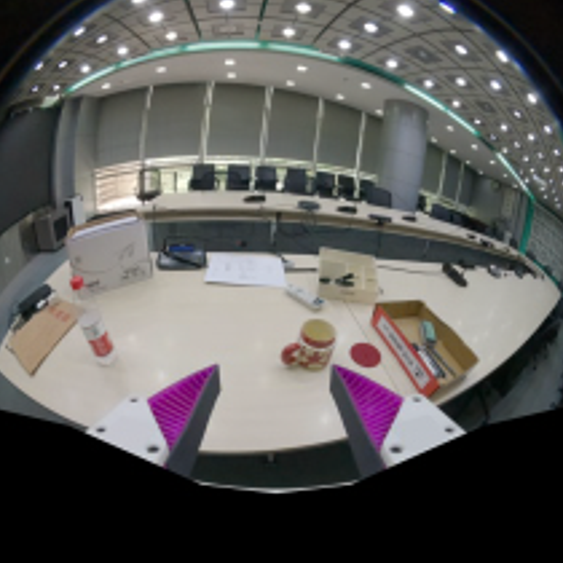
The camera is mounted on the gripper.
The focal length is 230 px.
Find an open cardboard box. Give the pixel, then the depth in centimeters.
(422, 344), 61.1 cm
Is a small cup-like vessel visible? Yes or no?
yes
Give a pixel on a red-capped bottle, and its distance along the optical axis in centimeters.
(97, 336), 38.2 cm
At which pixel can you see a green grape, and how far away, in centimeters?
I'd need a view that shows the green grape, and this one doesn't.
Find the real distance, not the image one, between the spot at pixel (306, 111) and the table at (205, 325). Answer in centimeters. Tell me briefly.
My estimate is 576.3 cm.
